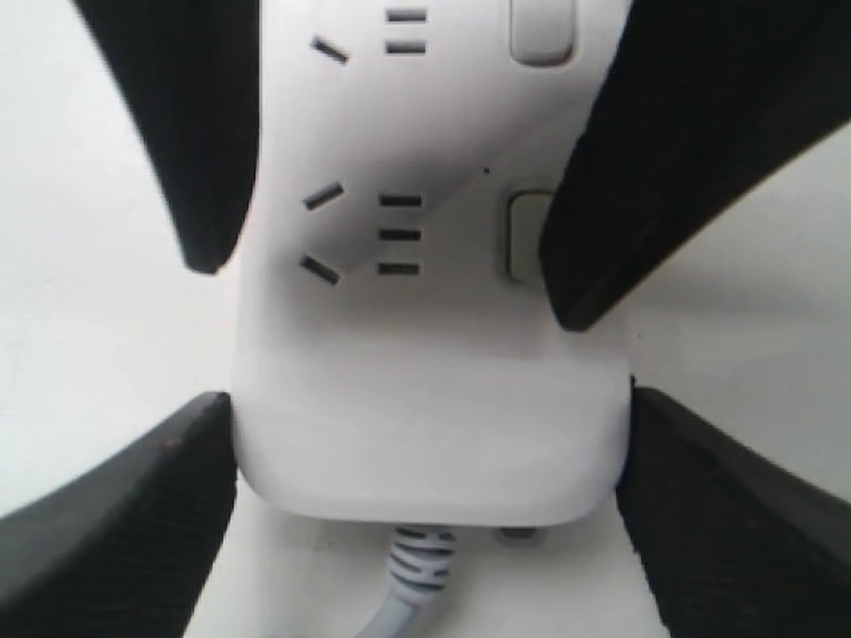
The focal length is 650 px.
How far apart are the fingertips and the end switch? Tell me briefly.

Right now, the end switch is 0.044 meters from the gripper tips.

